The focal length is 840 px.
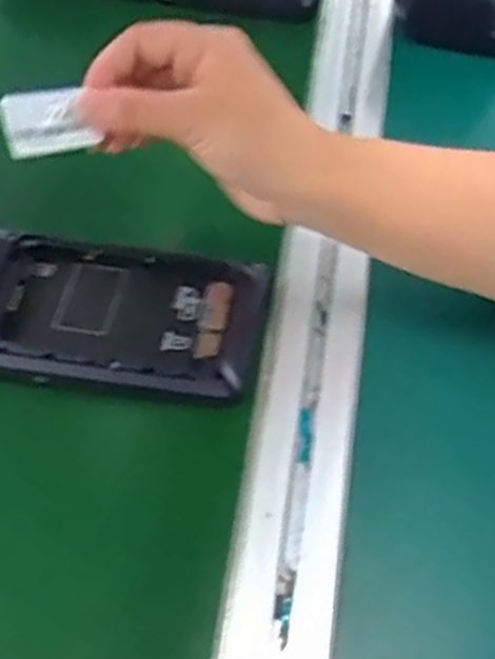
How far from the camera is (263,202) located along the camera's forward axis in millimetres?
388

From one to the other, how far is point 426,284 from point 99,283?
0.163 meters

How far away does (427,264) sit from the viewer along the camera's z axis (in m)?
0.395

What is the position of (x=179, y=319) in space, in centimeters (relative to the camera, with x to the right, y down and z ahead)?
(-3.3, -0.5, 42.0)

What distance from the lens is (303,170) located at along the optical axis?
1.222 feet

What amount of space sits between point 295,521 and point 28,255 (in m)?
0.191

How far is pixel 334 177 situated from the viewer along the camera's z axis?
0.372m

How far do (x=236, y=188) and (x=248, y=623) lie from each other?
192 mm

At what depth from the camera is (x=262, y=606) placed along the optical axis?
0.359m

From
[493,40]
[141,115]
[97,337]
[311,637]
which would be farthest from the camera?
[493,40]

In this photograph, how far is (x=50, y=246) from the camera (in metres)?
0.441

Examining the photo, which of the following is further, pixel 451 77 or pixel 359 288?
pixel 451 77

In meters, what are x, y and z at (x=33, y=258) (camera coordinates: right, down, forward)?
(-0.107, -0.035, 0.439)

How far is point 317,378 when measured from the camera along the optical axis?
0.418m

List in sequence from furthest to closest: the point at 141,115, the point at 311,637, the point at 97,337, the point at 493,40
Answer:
1. the point at 493,40
2. the point at 97,337
3. the point at 141,115
4. the point at 311,637

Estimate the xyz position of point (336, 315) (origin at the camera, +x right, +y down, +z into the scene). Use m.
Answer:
(0.047, -0.007, 0.439)

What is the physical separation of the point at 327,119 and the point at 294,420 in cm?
21.8

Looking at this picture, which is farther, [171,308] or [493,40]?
[493,40]

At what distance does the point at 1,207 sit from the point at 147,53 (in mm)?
336

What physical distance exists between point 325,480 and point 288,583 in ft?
0.167

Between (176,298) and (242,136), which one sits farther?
(176,298)

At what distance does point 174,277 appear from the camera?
43.5 cm

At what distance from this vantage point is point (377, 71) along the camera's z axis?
1.704ft
